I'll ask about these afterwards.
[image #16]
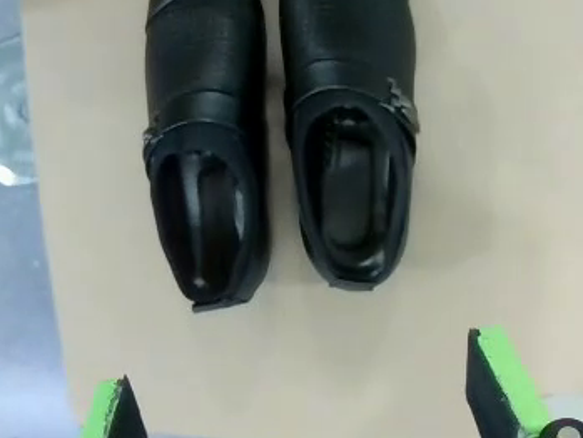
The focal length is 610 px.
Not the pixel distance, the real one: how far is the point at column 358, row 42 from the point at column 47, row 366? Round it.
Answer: I'd say 152 centimeters.
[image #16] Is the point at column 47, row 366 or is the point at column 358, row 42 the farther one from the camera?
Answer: The point at column 47, row 366, it's more distant.
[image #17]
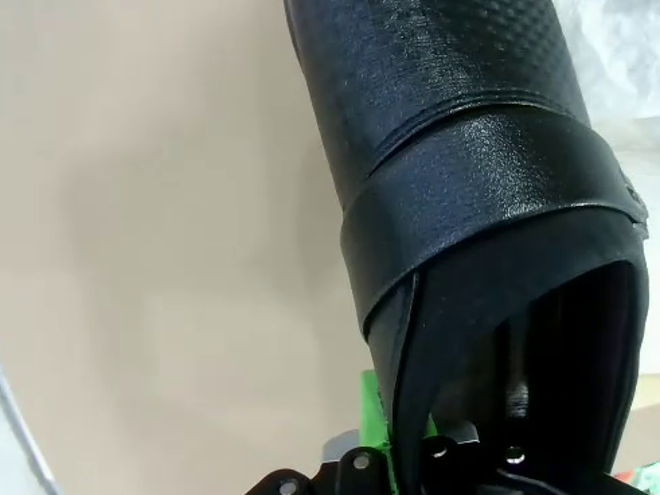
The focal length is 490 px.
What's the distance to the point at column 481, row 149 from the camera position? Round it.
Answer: The point at column 481, row 149 sits about 9 centimeters away.
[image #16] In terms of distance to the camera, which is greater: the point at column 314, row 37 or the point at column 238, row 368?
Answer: The point at column 238, row 368, by depth.
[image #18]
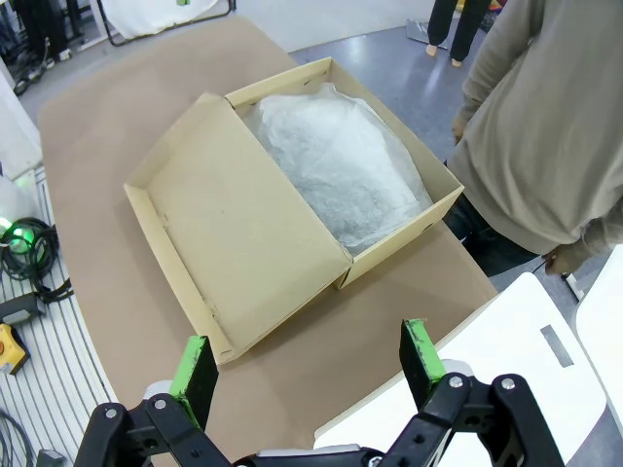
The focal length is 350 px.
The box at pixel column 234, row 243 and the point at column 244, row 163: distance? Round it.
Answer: Somewhere around 11 centimeters.
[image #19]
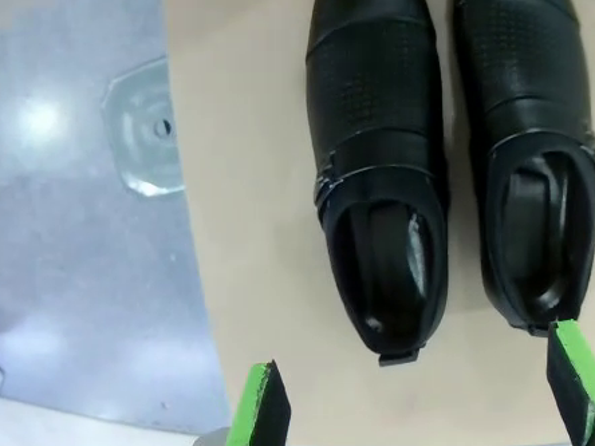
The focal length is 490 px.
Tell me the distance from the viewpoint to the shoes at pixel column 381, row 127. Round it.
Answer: Roughly 26 centimeters from the viewpoint.
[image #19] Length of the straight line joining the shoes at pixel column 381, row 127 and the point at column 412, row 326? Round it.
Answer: I get 12 centimeters.
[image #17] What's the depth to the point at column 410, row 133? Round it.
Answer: Roughly 10 centimeters.
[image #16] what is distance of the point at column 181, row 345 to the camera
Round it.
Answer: I'd estimate 49 centimeters.
